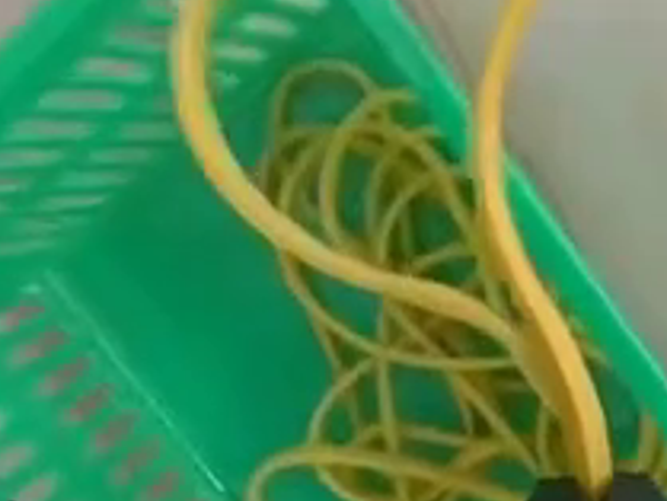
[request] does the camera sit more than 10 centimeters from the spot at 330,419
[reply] Yes
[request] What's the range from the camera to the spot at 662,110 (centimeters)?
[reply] 17.1 centimeters
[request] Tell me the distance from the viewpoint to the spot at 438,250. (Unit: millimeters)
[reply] 181 millimeters
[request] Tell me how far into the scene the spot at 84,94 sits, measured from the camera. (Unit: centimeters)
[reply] 15.8 centimeters
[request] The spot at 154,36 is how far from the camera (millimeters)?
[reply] 153 millimeters
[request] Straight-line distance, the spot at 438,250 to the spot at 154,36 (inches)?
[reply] 2.3 inches
